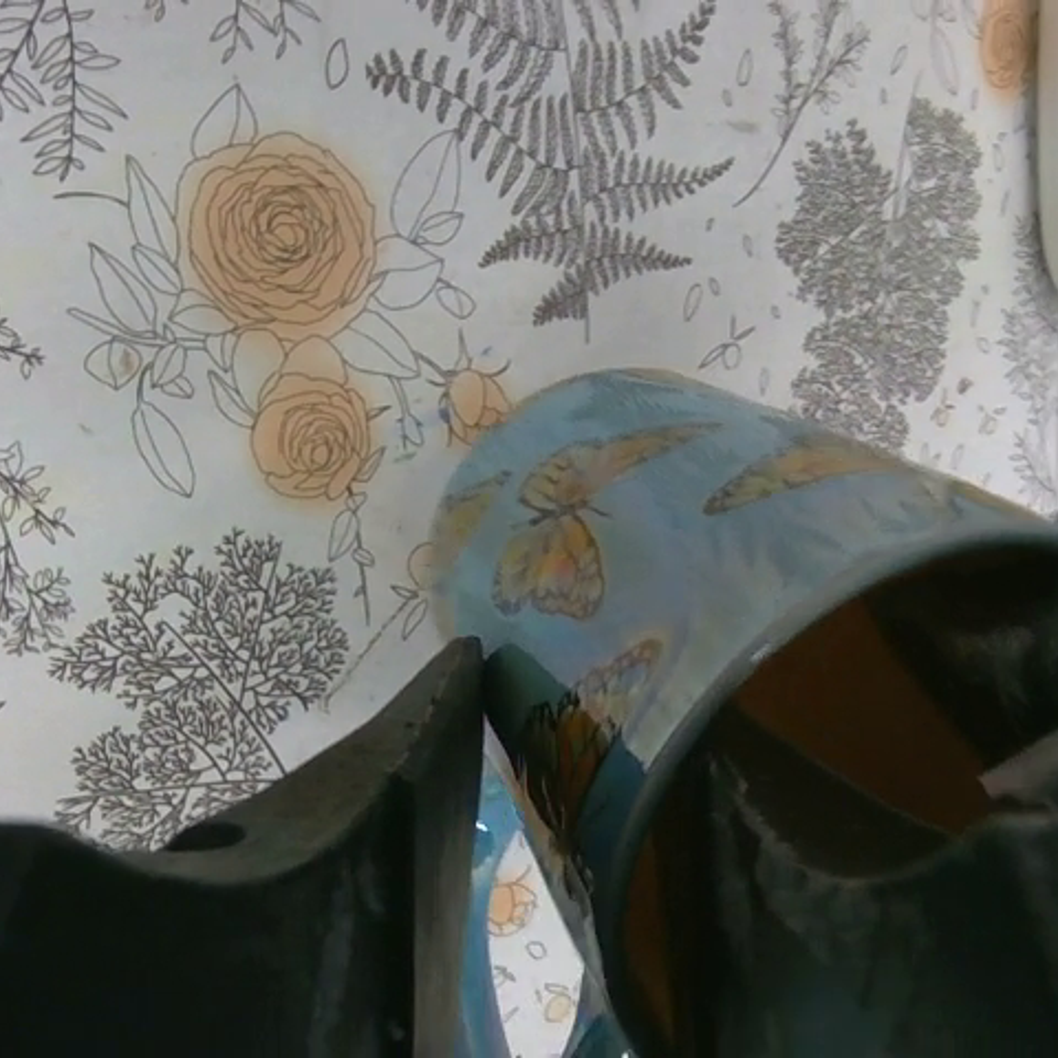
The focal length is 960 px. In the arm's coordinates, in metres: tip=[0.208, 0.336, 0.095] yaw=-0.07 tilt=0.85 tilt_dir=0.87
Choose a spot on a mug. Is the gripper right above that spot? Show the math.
Mug: at (706, 563)
Going straight down, the gripper lands at: (364, 552)
Error right in the image ≈ 0.002 m
Error up in the image ≈ 0.021 m
Image right, in the arm's axes = (cos(yaw), sin(yaw)) = (cos(-0.07), sin(-0.07)) = (0.998, -0.070)
Image up, in the arm's axes = (-sin(yaw), cos(yaw)) = (0.070, 0.998)
Move = error right · image right + error up · image up = 0.002 · (0.998, -0.070) + 0.021 · (0.070, 0.998) = (0.003, 0.021) m
New position = tip + move = (0.208, 0.336) + (0.003, 0.021) = (0.211, 0.357) m
Distance to move = √(0.003² + 0.021²) = 0.021 m
Lined up (within 0.02 m)? 0.021 ≥ 0.02, so no
